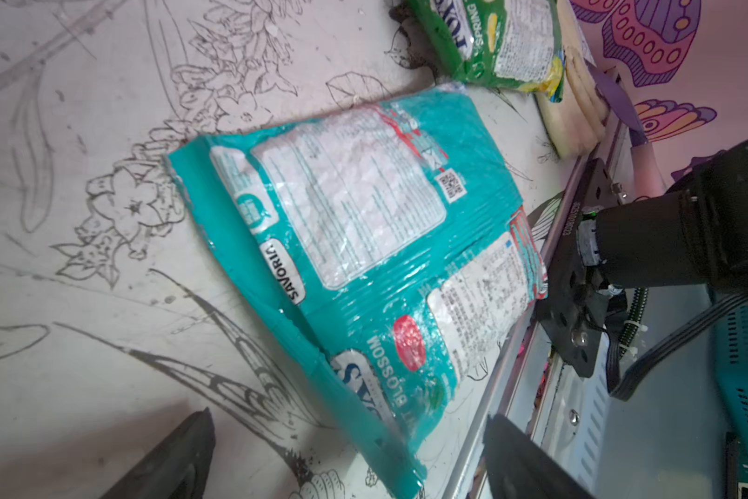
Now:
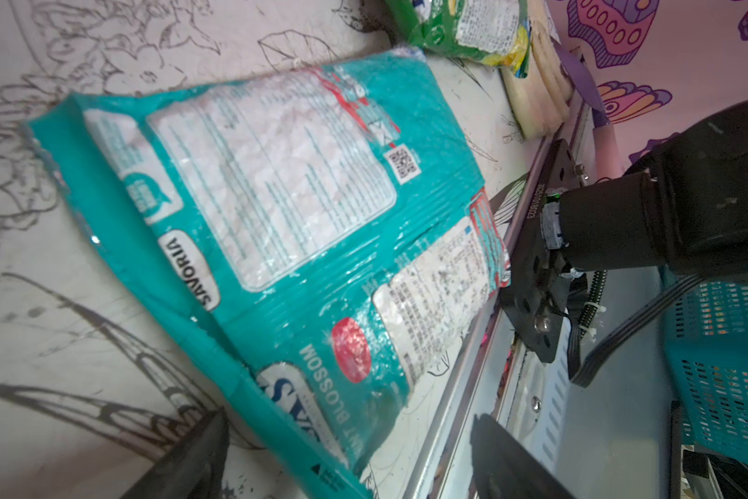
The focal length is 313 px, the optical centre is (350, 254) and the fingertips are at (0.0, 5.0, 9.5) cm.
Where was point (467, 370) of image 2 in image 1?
[505, 378]
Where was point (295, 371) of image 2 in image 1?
[362, 358]
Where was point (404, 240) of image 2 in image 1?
[453, 251]
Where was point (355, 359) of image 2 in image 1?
[412, 350]
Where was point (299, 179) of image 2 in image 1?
[367, 199]
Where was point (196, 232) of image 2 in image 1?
[287, 241]
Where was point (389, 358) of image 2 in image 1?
[440, 352]
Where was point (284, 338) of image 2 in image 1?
[355, 329]
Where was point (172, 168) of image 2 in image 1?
[272, 190]
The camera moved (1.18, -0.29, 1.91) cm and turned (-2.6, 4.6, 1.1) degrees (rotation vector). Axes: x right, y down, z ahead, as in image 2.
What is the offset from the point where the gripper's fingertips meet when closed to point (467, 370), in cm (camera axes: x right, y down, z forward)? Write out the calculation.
Same point in image 1: (505, 378)
Lens distortion: small
Without the rotation = (505, 378) rotated by (2.6, -4.6, -1.1) degrees = (475, 355)
Shift in y = 355 − 370 = -15 px
Pixels from centre = 355 − 254 = 101 px
Depth = (focal length × move down − pixels from centre × move ahead) ÷ shift = (313 × (-0.29) − 101 × 1.91) ÷ (-15) = (-90.77 − 192.91) ÷ (-15) = -283.68 ÷ (-15) = 18.9 cm
Right of the camera ≈ 7.1 cm
Down from the camera ≈ 6.6 cm
From the fingertips = (right, down, depth) − fingertips = (7.1, 6.6, 18.9) − (0.0, 5.0, 9.5) = (7.1, 1.6, 9.4) cm
Between the fingers? no
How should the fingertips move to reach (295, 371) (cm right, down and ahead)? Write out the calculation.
Same point in image 1: (362, 358)
Lens distortion: small
Without the rotation = (362, 358) rotated by (2.6, -4.6, -1.1) degrees = (339, 342)
Shift in x = 339 − 295 = 44 px
Pixels from centre = 339 − 350 = -11 px
Depth = (focal length × move right − pixels from centre × move ahead) ÷ shift = (313 × 1.18 − (-11) × 1.91) ÷ 44 = (369.34 − (-21.01)) ÷ 44 = 390.35 ÷ 44 = 8.9 cm
Right of the camera ≈ -1.6 cm
Down from the camera ≈ 3.1 cm
From the fingertips = (right, down, depth) − fingertips = (-1.6, 3.1, 8.9) − (0.0, 5.0, 9.5) = (-1.6, -1.9, -0.6) cm
Between the fingers? no
